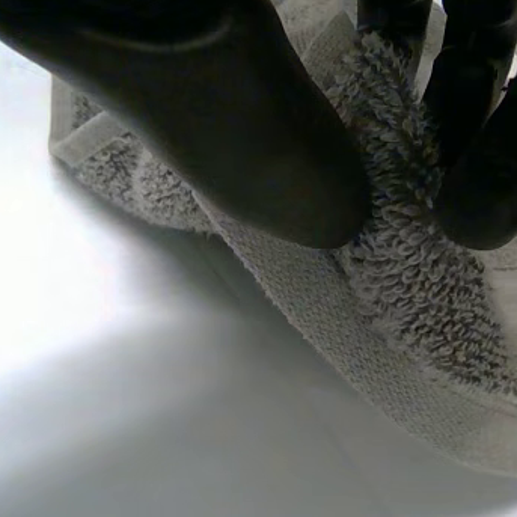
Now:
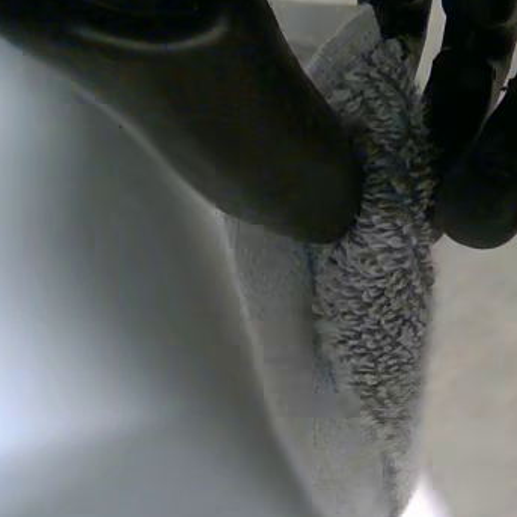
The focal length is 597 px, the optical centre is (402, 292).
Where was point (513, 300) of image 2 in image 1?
out of view
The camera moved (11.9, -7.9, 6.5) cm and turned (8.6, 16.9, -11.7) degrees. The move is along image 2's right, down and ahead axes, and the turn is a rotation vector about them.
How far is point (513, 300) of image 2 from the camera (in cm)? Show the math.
Match in image 1: out of view, so can't triangulate
Depth by eye ≈ 56.6 cm
